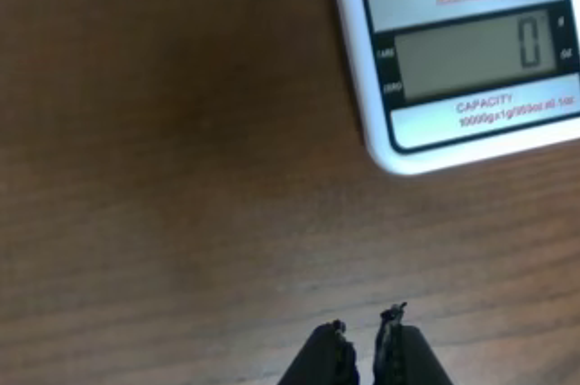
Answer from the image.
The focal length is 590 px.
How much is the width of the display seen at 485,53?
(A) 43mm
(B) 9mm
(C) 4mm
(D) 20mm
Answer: (D)
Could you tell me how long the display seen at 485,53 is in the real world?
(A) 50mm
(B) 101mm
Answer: (A)
